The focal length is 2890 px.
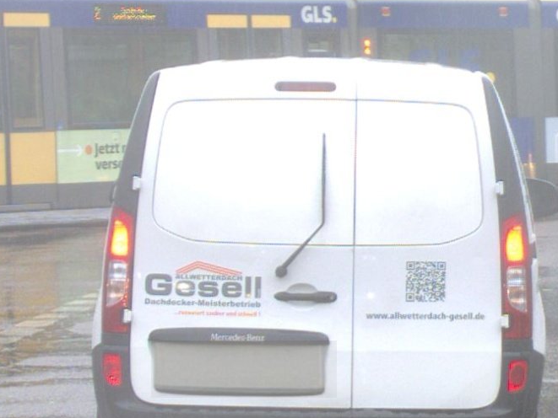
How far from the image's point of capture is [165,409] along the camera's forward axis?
10.8m

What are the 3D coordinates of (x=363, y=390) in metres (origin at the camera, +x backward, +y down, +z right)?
(-10.70, 0.67, 0.31)

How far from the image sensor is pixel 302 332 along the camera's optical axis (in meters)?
10.7

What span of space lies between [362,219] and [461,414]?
2.64 ft

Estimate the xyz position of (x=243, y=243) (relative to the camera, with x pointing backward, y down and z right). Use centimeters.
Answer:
(-1073, 13, -13)

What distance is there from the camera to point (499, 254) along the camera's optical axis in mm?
10714

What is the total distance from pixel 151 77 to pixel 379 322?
4.07 feet

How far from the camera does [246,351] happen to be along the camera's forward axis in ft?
35.2

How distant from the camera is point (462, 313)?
422 inches

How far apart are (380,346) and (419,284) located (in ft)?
0.88

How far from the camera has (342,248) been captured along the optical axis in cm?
1071

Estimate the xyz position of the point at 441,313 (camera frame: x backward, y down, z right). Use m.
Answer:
(-10.70, 0.39, 0.60)

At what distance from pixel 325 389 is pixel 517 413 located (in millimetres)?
718

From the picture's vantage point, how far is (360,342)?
10.7 m

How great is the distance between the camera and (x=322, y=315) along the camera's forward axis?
10741 mm

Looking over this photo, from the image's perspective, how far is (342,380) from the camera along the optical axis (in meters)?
10.7
